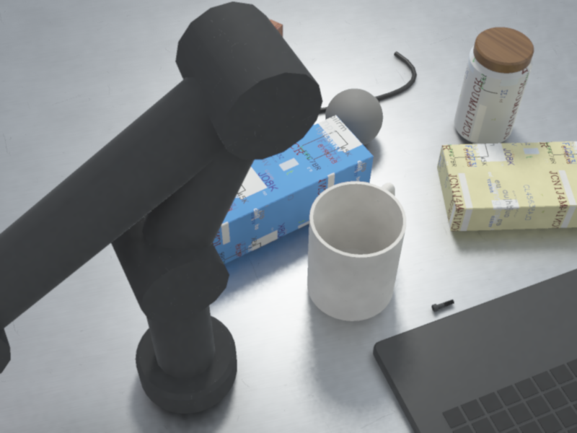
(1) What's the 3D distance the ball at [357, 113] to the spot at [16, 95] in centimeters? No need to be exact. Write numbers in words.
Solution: Forty-two centimetres
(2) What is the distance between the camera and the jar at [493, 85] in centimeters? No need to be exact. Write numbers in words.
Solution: Eighty-eight centimetres
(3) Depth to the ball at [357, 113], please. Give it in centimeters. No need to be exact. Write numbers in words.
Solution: Ninety centimetres
